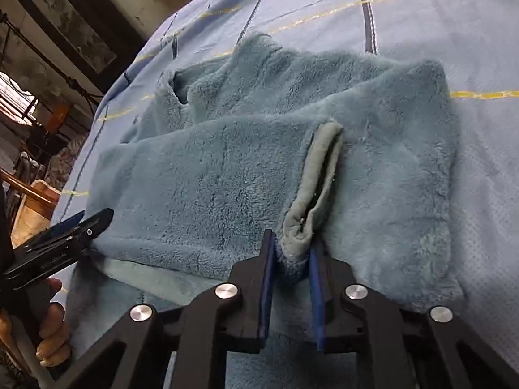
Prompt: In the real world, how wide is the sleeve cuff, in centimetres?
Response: approximately 1.4cm

